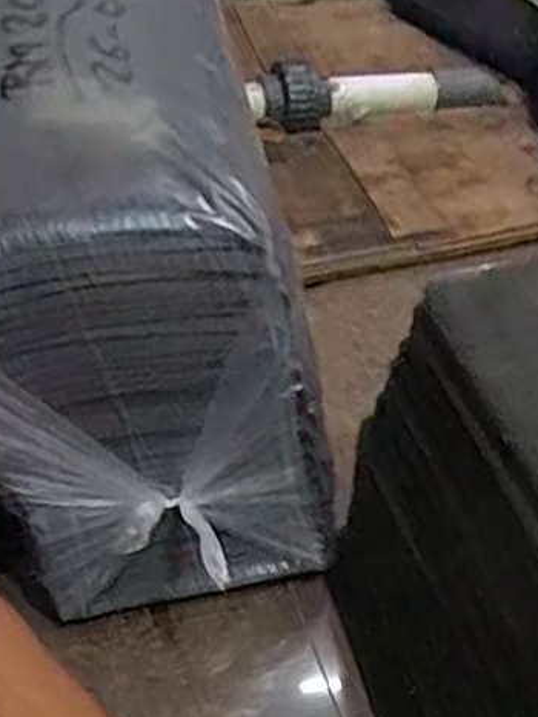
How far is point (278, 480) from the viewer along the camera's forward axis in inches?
27.06

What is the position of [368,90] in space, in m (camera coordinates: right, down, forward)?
(0.149, -0.393, 1.419)

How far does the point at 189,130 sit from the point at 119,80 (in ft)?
0.186

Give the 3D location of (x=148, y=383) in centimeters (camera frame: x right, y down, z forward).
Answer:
(-8.0, 1.8, 61.6)

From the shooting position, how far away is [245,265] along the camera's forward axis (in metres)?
0.575

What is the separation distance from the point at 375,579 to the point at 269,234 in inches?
13.08

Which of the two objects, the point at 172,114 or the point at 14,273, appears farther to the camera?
the point at 172,114

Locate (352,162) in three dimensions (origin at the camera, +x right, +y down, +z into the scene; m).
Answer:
(0.120, -0.273, 1.338)

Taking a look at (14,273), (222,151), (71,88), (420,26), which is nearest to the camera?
(14,273)

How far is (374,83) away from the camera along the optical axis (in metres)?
1.424

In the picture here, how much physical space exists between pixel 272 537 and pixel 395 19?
1.215 metres

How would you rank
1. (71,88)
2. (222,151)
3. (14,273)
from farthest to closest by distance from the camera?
1. (222,151)
2. (71,88)
3. (14,273)

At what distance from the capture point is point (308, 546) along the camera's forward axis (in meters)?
0.757

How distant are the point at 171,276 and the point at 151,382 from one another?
0.264ft

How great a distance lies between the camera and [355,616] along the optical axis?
2.501 ft

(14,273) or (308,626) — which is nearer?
(14,273)

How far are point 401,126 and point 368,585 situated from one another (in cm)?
83.6

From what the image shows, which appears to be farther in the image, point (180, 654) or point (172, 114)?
point (180, 654)

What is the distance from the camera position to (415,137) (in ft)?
4.585

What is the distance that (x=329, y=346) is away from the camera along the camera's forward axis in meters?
0.998

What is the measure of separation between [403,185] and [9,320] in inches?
30.56

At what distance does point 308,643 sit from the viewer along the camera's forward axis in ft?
2.569

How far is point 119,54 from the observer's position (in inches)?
26.60
